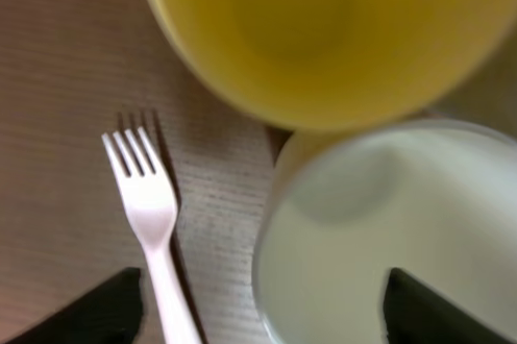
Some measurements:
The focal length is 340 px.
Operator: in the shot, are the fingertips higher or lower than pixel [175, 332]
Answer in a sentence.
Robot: The fingertips are higher in the shot.
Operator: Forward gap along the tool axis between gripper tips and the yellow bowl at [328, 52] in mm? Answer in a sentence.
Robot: In the gripper's forward direction, the gap from the tips to the yellow bowl at [328, 52] measures 77 mm.
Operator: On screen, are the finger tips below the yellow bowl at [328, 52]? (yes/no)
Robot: Yes.
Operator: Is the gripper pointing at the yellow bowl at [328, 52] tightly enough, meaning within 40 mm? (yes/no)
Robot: no
